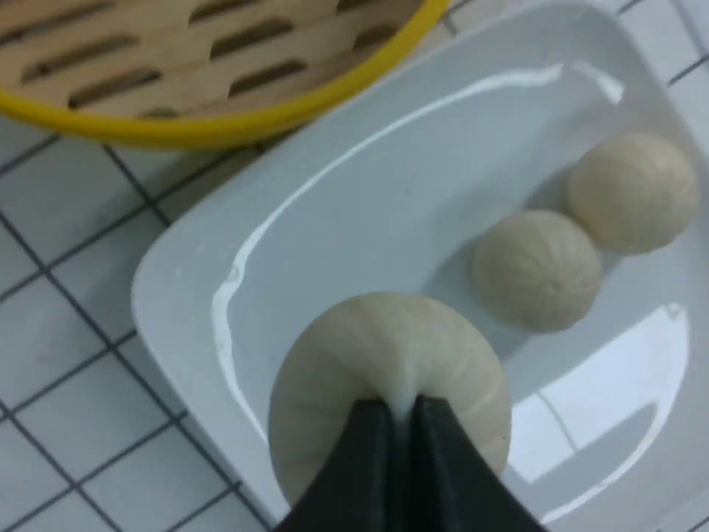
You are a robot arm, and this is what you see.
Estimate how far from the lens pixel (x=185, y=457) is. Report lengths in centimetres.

27.4

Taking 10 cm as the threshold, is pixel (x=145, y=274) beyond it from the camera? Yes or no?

yes

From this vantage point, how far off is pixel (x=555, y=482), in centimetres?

30.6

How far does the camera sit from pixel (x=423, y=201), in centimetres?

27.8

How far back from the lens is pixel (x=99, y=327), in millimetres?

262

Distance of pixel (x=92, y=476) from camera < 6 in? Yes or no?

no

